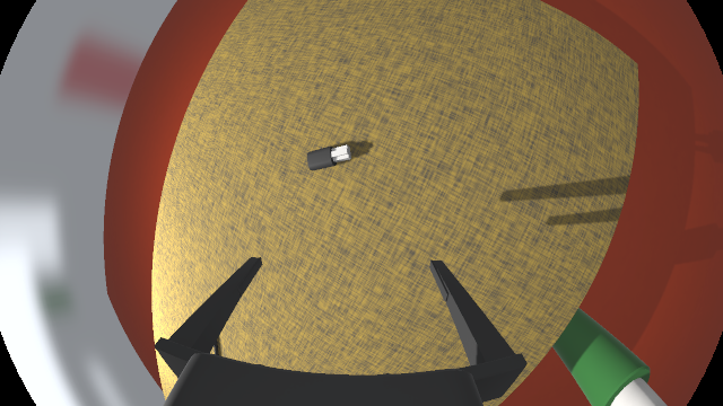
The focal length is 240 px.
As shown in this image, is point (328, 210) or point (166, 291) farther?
point (166, 291)

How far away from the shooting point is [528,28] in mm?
154

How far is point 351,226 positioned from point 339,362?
0.490ft

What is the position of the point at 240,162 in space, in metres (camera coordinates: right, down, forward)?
(-0.142, -0.047, 0.252)

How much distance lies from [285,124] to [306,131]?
0.030 m

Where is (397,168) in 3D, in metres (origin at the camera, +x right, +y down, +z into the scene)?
(0.030, -0.029, 0.198)

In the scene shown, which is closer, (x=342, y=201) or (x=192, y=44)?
(x=342, y=201)

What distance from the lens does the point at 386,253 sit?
0.200 metres

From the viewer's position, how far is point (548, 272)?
0.155m

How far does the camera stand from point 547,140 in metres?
0.157

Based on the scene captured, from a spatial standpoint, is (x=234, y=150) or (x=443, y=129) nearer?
(x=443, y=129)

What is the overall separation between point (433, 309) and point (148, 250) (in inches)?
107.62

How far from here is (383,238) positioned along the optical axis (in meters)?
0.201

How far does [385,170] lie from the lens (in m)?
0.200

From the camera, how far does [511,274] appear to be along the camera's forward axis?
0.166m

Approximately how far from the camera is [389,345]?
19.7cm

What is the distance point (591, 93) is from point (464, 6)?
157mm
